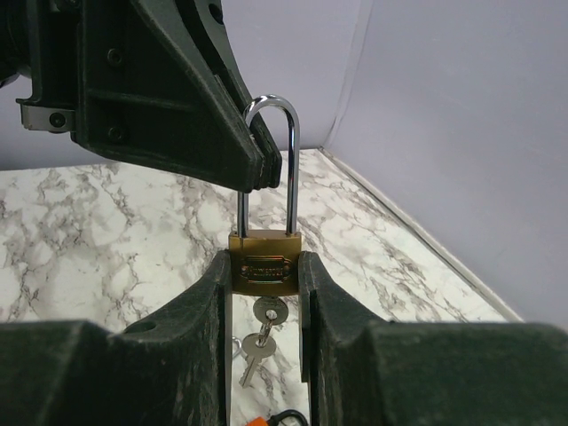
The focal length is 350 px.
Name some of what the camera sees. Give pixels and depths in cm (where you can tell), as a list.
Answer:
- key (268, 312): 15.1 cm
- brass padlock (264, 263): 14.1 cm
- shackle (293, 169)

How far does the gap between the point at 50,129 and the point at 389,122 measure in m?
0.70

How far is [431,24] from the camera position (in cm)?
62.2

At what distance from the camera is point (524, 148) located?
524 mm

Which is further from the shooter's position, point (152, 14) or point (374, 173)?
point (374, 173)

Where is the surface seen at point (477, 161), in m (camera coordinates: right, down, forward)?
(0.326, -0.090, 0.590)

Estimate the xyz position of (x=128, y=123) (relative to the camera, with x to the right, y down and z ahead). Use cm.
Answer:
(-6.6, -3.8, 14.5)

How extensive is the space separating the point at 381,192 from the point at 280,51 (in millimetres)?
367

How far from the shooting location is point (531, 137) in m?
0.52

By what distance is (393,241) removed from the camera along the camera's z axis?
642mm

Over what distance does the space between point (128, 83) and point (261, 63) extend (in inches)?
24.36

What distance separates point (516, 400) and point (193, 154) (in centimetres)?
11.9

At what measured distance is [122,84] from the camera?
0.457 ft

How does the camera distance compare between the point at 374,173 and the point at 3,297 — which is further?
the point at 374,173

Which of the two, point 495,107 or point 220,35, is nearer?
point 220,35

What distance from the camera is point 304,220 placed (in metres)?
0.63

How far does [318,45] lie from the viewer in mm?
742

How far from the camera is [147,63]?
0.431ft
